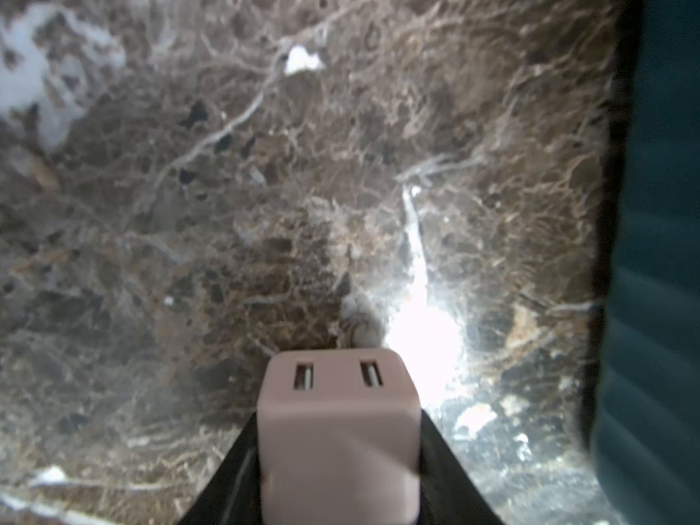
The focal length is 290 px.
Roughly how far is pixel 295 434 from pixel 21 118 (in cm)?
9.4

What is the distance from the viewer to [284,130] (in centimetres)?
7.4

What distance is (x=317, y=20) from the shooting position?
0.225 feet

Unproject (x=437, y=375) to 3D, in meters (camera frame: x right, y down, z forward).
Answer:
(0.029, 0.036, 0.102)

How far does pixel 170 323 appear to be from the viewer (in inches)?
3.27

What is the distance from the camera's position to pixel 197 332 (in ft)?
0.279

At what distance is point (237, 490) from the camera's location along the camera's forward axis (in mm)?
64

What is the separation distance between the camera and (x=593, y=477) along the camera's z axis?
128 mm

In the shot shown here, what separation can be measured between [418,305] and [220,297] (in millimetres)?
60

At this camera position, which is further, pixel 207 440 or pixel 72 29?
pixel 207 440

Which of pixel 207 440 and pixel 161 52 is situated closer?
pixel 161 52

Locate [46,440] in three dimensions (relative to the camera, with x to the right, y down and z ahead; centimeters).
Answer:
(-9.4, 5.2, 8.7)

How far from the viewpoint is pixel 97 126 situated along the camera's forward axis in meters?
0.067

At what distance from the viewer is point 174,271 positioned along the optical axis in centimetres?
7.9

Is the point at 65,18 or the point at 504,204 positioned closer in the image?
the point at 65,18

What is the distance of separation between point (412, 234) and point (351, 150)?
2.9 centimetres

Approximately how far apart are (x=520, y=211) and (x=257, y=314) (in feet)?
0.275

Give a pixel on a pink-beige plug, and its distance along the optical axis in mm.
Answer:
(335, 455), 68 mm
